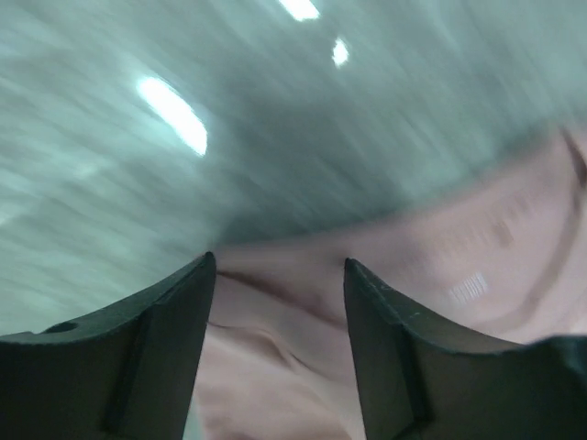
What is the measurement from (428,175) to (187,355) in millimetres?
112

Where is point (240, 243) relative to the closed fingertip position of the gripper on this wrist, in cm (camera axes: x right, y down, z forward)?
(-1.7, -0.8, 0.8)

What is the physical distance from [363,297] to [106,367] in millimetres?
72

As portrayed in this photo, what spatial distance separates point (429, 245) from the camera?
0.517 feet

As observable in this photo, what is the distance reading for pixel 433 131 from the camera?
138 millimetres

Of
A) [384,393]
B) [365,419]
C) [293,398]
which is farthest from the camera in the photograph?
[293,398]

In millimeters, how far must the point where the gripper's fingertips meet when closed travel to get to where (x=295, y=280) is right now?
18

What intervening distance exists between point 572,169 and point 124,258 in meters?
0.194

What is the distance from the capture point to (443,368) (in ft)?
0.171

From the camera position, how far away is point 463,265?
0.162 meters

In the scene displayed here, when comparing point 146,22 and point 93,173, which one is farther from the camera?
point 93,173

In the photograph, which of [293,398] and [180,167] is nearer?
[180,167]

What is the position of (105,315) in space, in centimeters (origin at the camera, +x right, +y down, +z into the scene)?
(-4.4, 2.2, 8.4)

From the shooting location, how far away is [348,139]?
139mm

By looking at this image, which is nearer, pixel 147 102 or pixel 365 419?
pixel 365 419

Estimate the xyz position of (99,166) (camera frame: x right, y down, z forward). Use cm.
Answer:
(-7.7, -2.3, 14.3)

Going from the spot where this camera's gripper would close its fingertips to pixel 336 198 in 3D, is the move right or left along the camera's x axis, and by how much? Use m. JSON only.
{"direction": "right", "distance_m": 0.024}

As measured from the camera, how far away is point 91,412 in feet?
0.214

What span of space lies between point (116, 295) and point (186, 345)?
0.074 metres

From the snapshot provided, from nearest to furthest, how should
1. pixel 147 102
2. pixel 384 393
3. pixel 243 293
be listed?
pixel 384 393
pixel 147 102
pixel 243 293

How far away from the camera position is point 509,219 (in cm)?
15.3

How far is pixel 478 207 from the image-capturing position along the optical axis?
0.150 metres

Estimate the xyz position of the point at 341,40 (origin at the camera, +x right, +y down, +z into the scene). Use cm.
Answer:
(1.7, -6.4, 12.5)

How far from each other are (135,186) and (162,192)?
1.1 centimetres

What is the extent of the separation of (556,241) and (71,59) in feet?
0.688

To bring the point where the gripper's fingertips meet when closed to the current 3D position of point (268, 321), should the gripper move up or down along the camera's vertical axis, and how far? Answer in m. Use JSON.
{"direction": "down", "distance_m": 0.029}

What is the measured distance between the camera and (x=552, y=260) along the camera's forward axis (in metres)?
0.162
